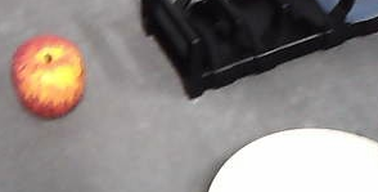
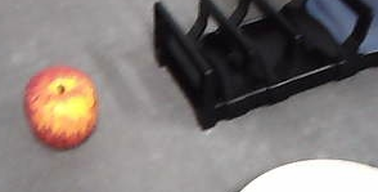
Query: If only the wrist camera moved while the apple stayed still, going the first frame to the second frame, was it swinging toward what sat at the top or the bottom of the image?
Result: the top
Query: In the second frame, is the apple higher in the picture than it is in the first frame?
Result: no
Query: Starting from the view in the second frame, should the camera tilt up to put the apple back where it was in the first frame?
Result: no
